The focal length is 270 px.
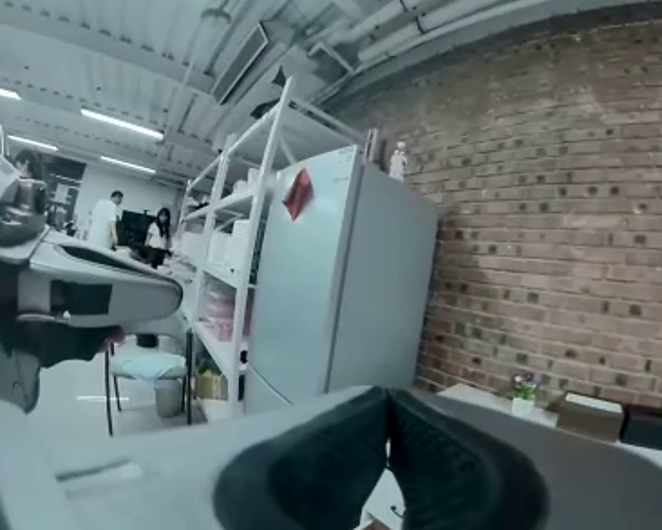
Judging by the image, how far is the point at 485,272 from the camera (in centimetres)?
100.5

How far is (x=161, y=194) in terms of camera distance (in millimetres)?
5597

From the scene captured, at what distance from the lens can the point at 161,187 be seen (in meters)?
5.578

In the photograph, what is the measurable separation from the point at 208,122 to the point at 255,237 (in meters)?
3.526

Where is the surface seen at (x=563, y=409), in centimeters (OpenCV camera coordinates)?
(69.0, 46.5, 60.3)

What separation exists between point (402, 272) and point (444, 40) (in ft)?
4.752

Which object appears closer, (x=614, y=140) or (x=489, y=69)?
(x=614, y=140)

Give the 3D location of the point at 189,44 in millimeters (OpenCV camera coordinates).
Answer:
(-1473, -2082, 2148)

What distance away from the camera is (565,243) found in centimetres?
76.5

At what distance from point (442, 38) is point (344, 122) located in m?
0.949

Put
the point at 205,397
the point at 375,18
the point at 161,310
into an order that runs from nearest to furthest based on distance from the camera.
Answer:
1. the point at 161,310
2. the point at 375,18
3. the point at 205,397

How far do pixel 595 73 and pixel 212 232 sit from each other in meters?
2.310

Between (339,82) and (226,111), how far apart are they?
1971mm

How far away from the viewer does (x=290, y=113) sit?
128.6cm

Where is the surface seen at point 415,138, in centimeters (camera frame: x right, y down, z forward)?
(45.8, -72.3, 140.9)

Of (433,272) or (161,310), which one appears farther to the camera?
(433,272)

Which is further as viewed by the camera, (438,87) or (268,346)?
(438,87)

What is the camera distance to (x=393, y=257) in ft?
3.186

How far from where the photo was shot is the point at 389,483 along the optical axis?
0.593 meters

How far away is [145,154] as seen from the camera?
4.874 metres

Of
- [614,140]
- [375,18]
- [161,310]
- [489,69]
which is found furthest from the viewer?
[375,18]

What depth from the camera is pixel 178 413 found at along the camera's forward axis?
164.7 cm

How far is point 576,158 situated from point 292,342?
4.113 ft
